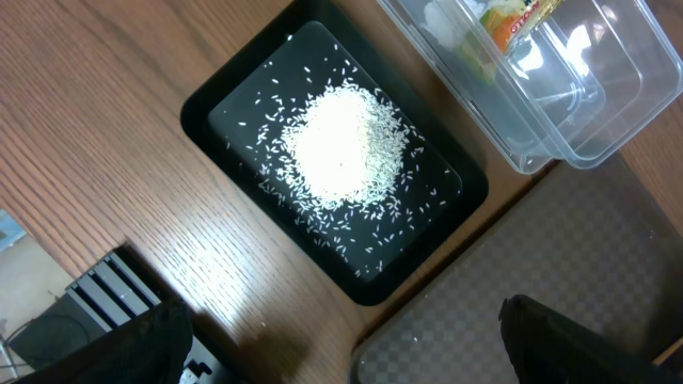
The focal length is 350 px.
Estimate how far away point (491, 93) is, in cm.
34.7
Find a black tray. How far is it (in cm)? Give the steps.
Location: (312, 38)
Endpoints: (241, 50), (435, 248)
Span in pixels = sqrt((435 - 241)^2 + (248 - 50)^2) = 277 px
Real span: about 29.6 cm
Distance = focal length * real span / span in pixels = 350 * 29.6 / 277 = 37.4 cm
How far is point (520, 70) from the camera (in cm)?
38.3
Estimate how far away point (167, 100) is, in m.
0.353
